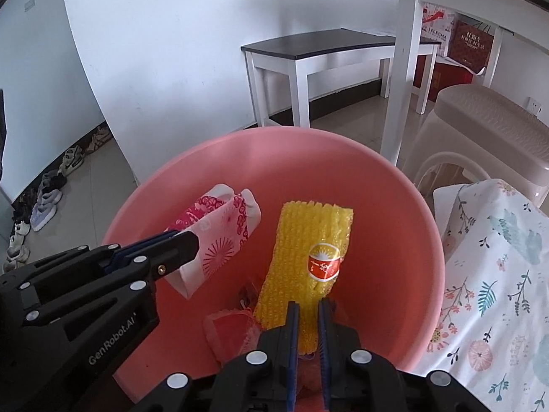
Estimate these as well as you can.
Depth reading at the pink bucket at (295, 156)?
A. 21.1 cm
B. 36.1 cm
A.
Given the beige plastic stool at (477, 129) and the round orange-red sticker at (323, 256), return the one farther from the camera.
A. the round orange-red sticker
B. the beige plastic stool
B.
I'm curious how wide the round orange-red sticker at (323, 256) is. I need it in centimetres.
1.5 cm.
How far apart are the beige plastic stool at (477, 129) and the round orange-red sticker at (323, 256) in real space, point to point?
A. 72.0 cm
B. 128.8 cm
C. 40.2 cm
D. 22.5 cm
C.
